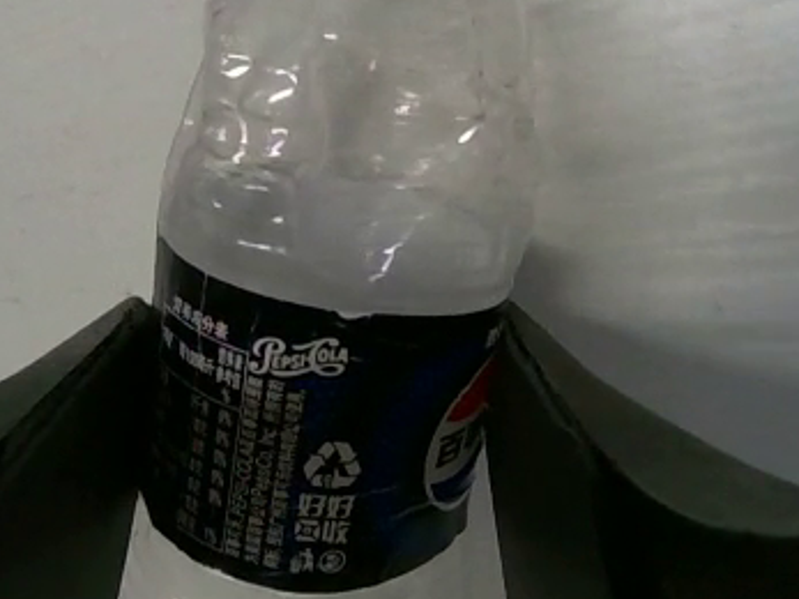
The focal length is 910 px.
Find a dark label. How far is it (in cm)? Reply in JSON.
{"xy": [316, 429], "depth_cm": 11.3}
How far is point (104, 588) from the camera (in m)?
0.114
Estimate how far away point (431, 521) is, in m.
0.123
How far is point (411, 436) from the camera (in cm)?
11.6
